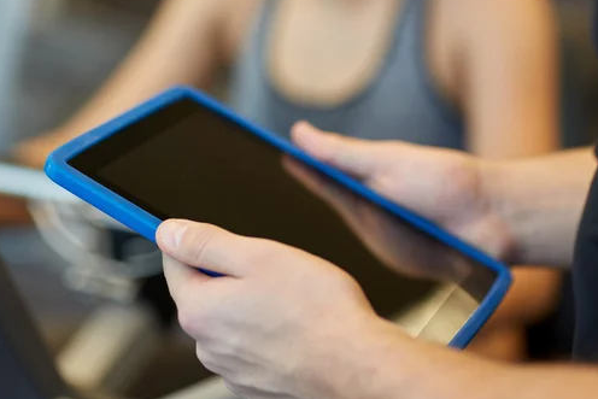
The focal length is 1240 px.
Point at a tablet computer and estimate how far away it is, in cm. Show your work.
Pixel: (281, 206)
Endpoints: (86, 134), (502, 297)
Size in the image = sqrt((502 - 86)^2 + (297 - 134)^2) = 447 px
True size ≈ 25.8 cm
Depth = focal length * true size / size in the image = 1240 * 25.8 / 447 = 71.6 cm
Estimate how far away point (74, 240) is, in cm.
107.8
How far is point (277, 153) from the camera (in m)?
0.771
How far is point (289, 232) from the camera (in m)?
0.698
